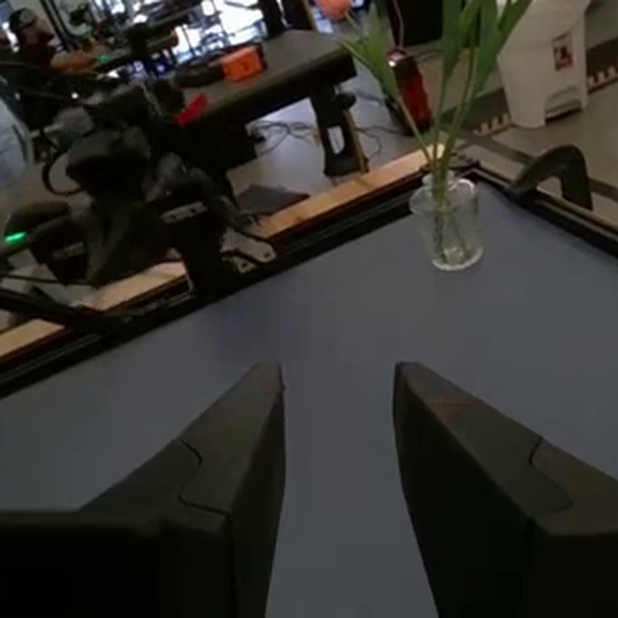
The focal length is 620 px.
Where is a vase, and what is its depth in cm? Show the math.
Pixel: (445, 212)
Edges: (443, 192), (451, 271)
Size in pixels = sqrt((451 - 443)^2 + (271 - 192)^2) = 79 px
True size ≈ 8.5 cm
Depth = focal length * true size / size in pixels = 620 * 8.5 / 79 = 66.7 cm
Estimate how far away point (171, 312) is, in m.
0.767
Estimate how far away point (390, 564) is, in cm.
39.7
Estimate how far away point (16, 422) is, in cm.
68.8
